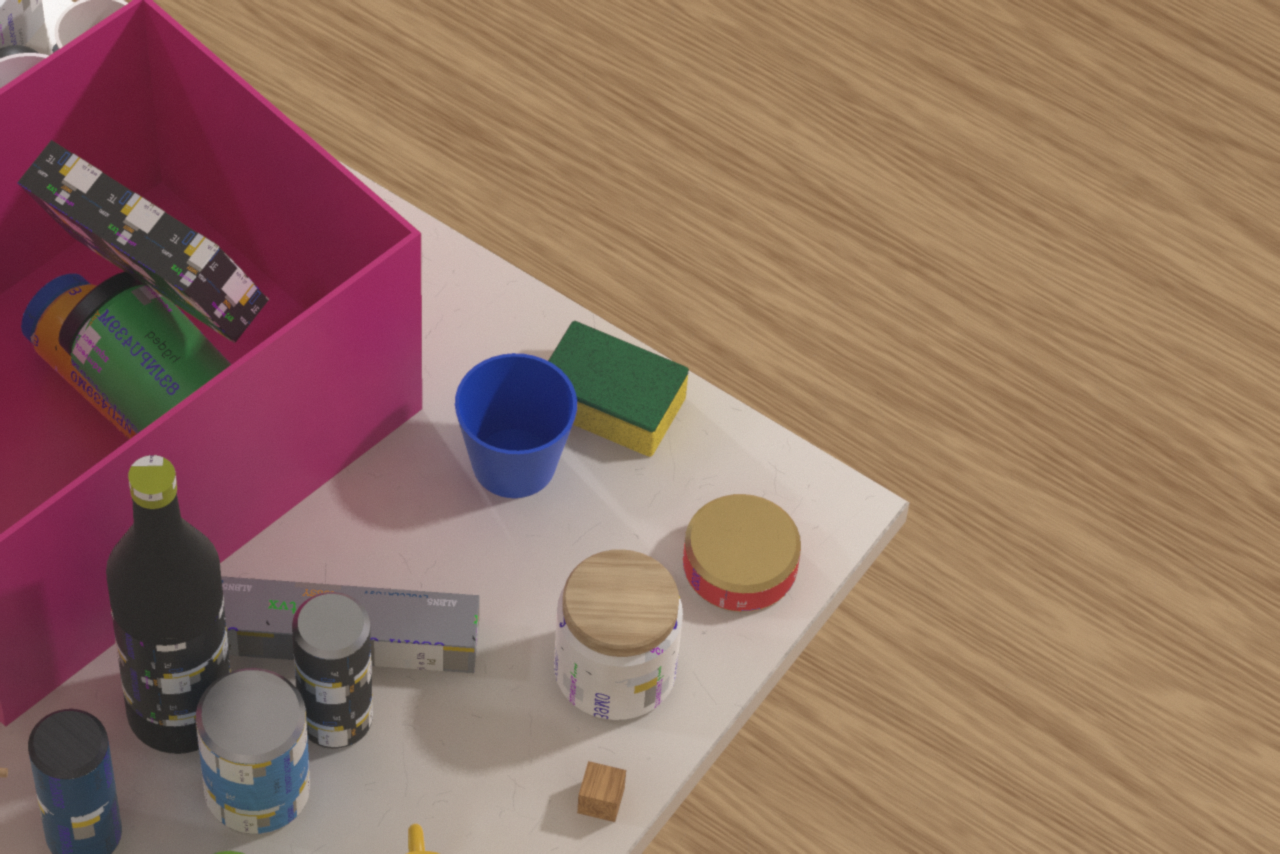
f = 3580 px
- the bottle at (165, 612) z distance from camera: 7.8 feet
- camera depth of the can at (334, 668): 8.0 feet
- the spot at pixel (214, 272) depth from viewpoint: 8.1 feet
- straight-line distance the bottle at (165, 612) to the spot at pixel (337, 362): 0.9 feet
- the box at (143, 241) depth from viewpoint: 8.1 feet
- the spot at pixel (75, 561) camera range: 8.0 feet
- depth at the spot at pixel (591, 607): 8.2 feet
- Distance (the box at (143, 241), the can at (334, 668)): 1.1 feet
